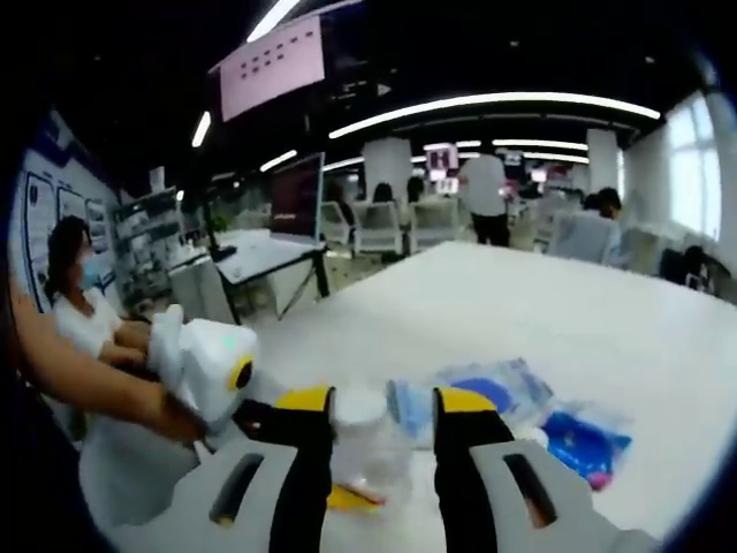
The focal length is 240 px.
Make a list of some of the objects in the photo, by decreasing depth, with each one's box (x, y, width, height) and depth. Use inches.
- white office chair: [320, 202, 31, 43]; 112.8 in
- white office chair: [352, 202, 50, 53]; 94.9 in
- white office chair: [409, 199, 50, 54]; 88.4 in
- black monitor: [268, 152, 56, 88]; 26.0 in
- white desk: [216, 229, 113, 95]; 25.6 in
- clear plastic bag: [330, 388, 81, 122]; 9.0 in

